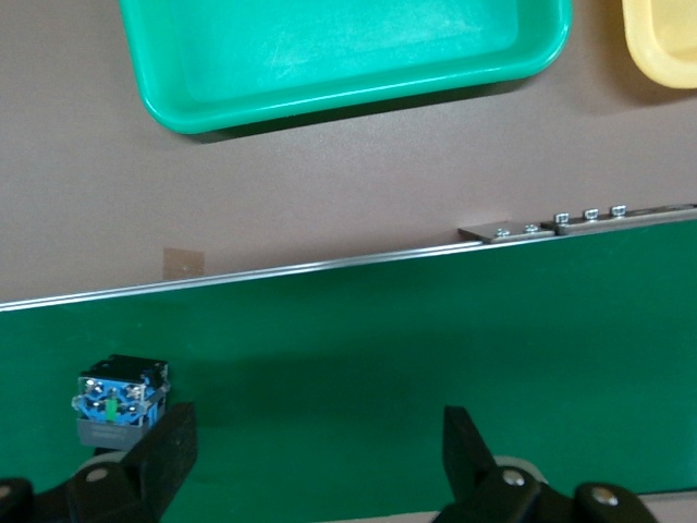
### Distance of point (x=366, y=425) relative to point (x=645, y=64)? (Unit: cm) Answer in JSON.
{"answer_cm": 25.0}

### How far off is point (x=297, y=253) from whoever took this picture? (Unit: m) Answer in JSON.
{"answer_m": 0.288}

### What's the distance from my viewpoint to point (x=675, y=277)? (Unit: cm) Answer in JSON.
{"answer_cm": 21.1}

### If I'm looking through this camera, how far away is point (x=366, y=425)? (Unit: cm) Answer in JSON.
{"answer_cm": 23.2}

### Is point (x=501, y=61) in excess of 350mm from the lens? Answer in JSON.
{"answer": false}

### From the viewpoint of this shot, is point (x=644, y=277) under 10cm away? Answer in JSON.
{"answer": false}

